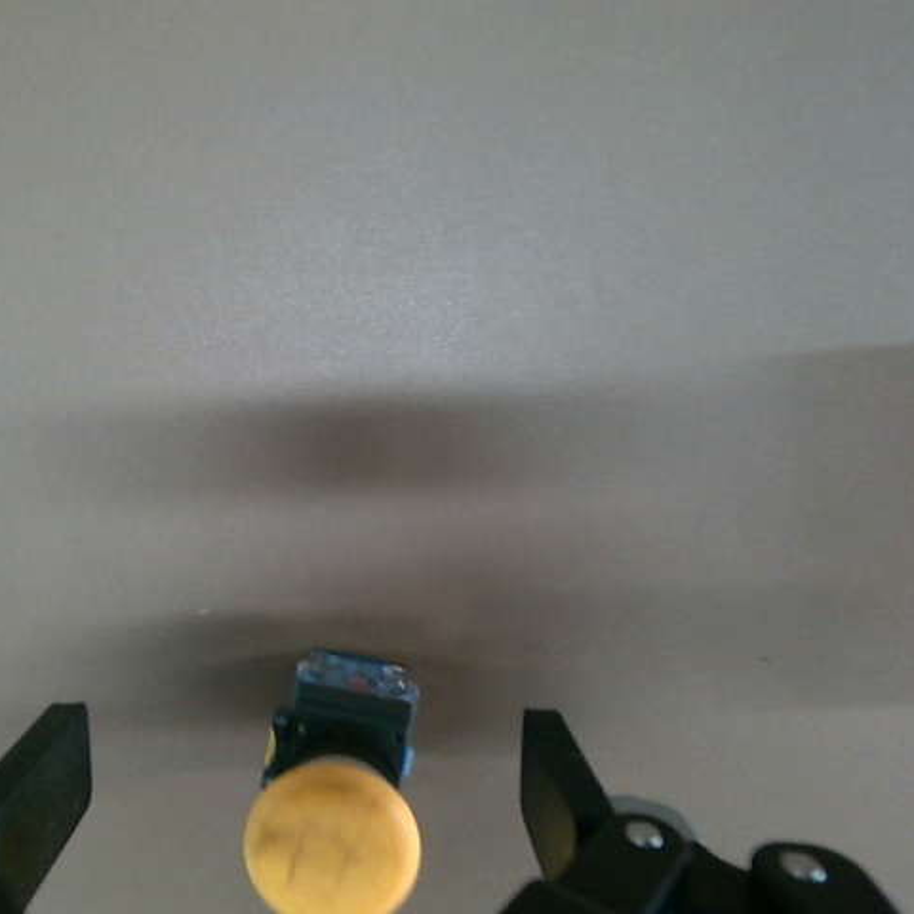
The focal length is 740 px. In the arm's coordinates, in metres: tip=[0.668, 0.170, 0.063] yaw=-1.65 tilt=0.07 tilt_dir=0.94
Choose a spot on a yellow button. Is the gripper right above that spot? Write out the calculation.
Yellow button: at (332, 833)
Spot straight below the gripper: (328, 663)
Offset right in the image ≈ 0.006 m
Offset up in the image ≈ -0.020 m
Image right, in the arm's axes = (cos(yaw), sin(yaw)) = (cos(-1.65), sin(-1.65)) = (-0.079, -0.997)
Image up, in the arm's axes = (-sin(yaw), cos(yaw)) = (0.997, -0.079)
Move = offset right × image right + offset up × image up = 0.006 × (-0.079, -0.997) + (-0.020) × (0.997, -0.079) = (-0.020, -0.004) m
New position = tip + move = (0.668, 0.170) + (-0.020, -0.004) = (0.648, 0.166) m
Length of the move = √((-0.020)² + (-0.004)²) = 0.02040 m
Lined up (within 0.02 m)? 0.02040 ≥ 0.02, so no
